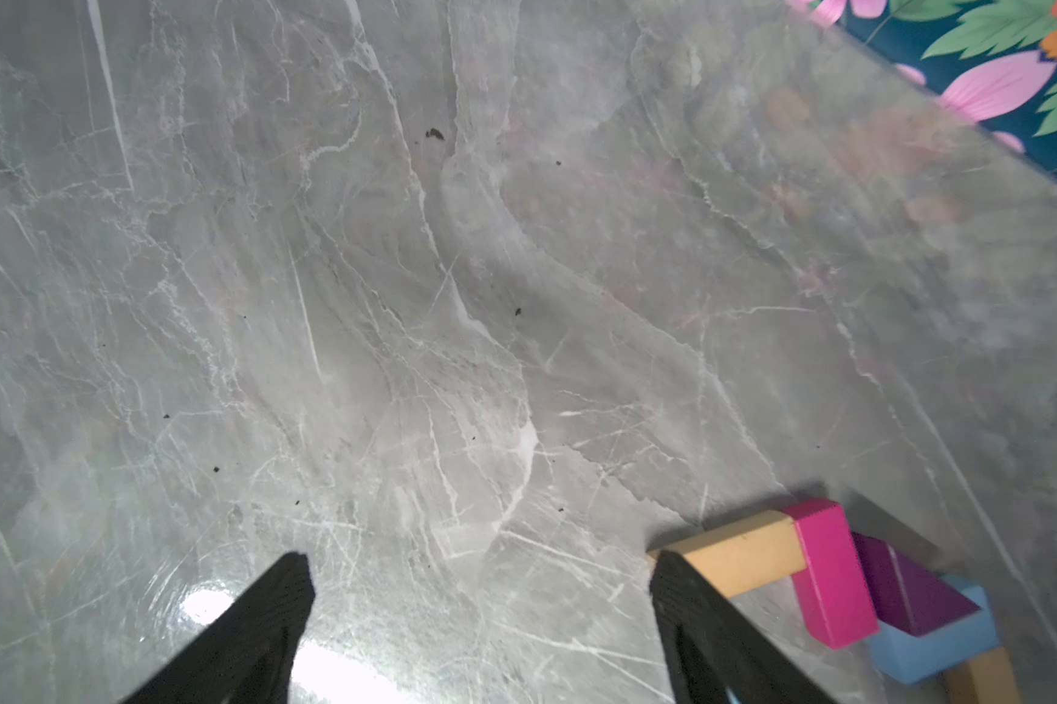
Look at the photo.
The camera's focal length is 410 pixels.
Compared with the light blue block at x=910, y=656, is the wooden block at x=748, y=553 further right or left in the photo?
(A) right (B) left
(B)
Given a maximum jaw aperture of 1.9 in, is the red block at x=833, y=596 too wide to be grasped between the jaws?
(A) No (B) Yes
(A)
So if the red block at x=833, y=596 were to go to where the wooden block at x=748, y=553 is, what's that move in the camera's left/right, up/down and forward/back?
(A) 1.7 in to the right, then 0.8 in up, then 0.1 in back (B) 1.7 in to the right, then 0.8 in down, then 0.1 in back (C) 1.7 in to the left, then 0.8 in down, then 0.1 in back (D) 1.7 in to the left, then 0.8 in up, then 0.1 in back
(D)
